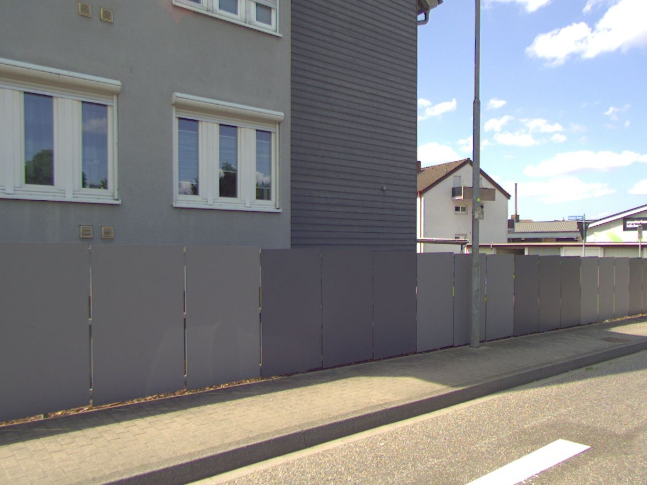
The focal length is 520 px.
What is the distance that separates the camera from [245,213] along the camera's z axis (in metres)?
7.83

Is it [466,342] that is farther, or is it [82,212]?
[466,342]

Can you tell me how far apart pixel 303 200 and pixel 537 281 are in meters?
4.64

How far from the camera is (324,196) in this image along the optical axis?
1028 cm

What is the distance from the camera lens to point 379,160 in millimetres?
11266

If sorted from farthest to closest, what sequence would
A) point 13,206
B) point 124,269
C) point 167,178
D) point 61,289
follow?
point 167,178
point 13,206
point 124,269
point 61,289

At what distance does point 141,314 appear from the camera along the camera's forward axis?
4917 mm

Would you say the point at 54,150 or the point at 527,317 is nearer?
the point at 54,150

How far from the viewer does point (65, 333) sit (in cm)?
446

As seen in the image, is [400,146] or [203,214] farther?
[400,146]

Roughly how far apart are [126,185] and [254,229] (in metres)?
1.97

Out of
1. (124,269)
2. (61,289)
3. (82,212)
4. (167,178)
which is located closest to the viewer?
(61,289)

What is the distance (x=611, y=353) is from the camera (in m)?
8.21

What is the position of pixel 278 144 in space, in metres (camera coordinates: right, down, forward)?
(-0.70, -1.48, 8.21)

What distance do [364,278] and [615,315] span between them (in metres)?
8.35

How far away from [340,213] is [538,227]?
222ft

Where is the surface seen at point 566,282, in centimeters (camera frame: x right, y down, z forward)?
(491, 78, 1055)

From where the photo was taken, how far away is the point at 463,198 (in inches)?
2000

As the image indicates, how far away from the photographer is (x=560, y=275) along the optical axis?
10.4 meters

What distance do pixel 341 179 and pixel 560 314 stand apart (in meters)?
5.04

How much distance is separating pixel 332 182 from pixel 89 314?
21.3ft

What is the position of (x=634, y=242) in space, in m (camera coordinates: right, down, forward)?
(21.19, -0.01, 35.72)

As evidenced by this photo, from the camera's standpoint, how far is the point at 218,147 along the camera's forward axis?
7621 millimetres
